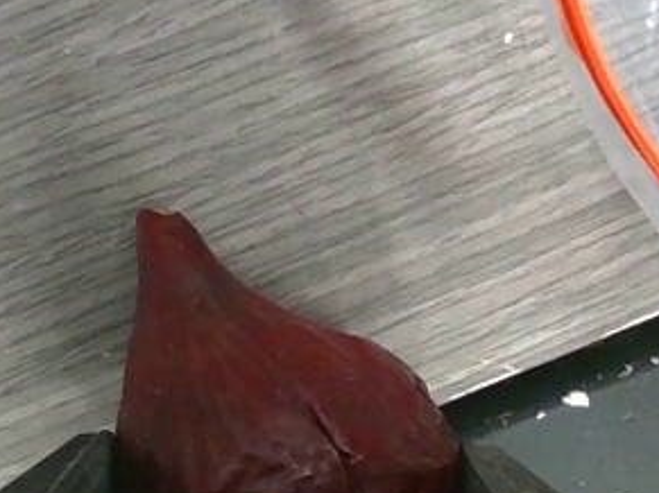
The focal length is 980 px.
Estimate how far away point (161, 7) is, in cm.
14.1
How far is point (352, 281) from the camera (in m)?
0.16
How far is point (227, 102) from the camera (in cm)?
14.8
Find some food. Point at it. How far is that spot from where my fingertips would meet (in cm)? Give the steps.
Where the fingertips would meet: pixel (278, 466), depth ≈ 14.9 cm
Food: pixel (288, 446), depth ≈ 12.6 cm
Ahead = object depth - fingertip depth = 12.6 - 14.9 = -2.3 cm
Right of the fingertips ≈ 0.2 cm
Down from the fingertips ≈ -0.5 cm
Total distance = √(ahead² + right² + down²) = √((-2.3)² + 0.2² + (-0.5)²) = 2.4 cm
